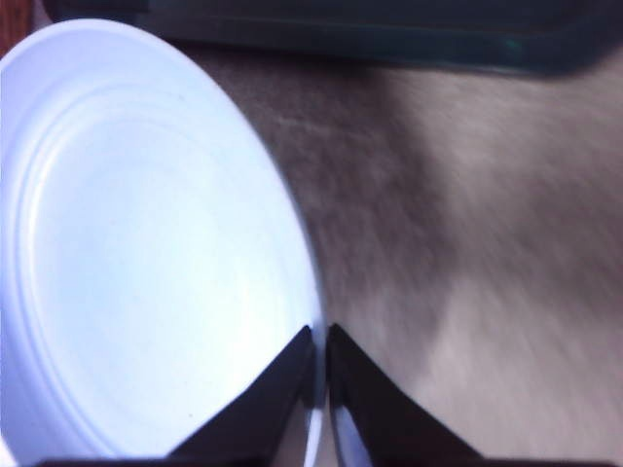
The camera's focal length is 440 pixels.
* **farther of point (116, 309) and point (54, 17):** point (54, 17)
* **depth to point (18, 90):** 6.2 in
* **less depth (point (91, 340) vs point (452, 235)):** point (452, 235)
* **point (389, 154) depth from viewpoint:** 5.8 in
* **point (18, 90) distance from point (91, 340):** 4.0 in
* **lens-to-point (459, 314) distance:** 5.5 in
